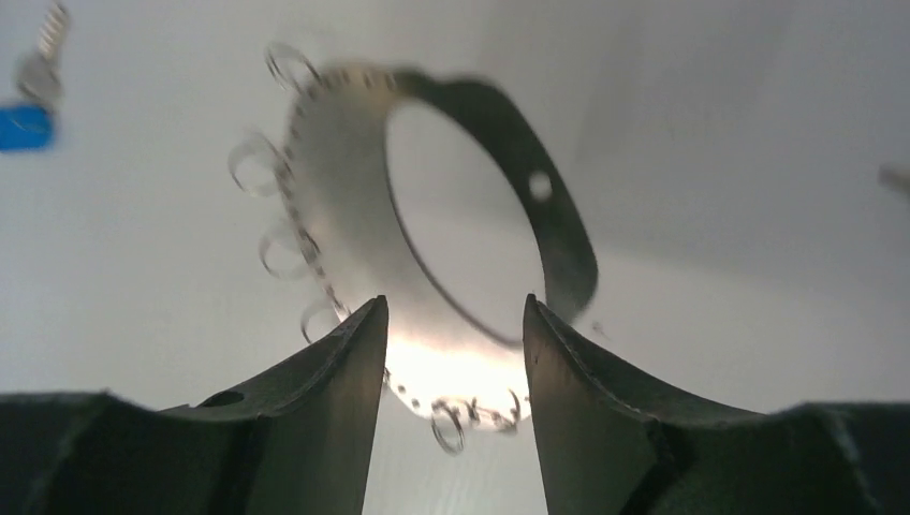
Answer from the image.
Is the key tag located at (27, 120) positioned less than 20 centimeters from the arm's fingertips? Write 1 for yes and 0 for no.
0

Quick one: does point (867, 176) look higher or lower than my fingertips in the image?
higher

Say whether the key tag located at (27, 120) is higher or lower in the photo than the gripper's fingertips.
higher

